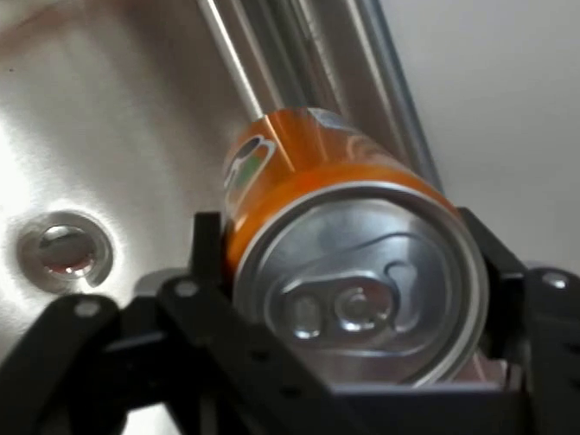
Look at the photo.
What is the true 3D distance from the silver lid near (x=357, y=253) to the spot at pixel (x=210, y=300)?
~3.9 cm
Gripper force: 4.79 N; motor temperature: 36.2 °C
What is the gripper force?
The gripper force is 4.79 N.
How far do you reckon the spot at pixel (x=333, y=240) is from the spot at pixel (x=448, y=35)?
~20.0 cm
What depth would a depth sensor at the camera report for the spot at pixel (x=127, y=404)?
~11.8 cm
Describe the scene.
A black gripper holds an orange drink can with its silver top facing the camera. Behind it is a shiny metal surface with a round fitting on the left and a raised metal edge. A plain grey area fills the upper right.
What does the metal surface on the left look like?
It is shiny and silvery, with blurry reflections.
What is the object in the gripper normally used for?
Holding a drink
